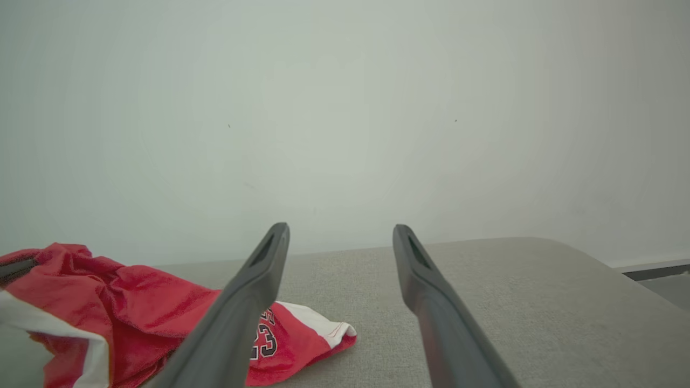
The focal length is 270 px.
depth of the spot at (x=196, y=217) (centimetres):
73
depth to the spot at (x=615, y=114) (centimetres):
63
sensor-to-spot at (x=401, y=15) distance (centimetres):
58
the spot at (x=491, y=18) depth estimate (centimetres):
58
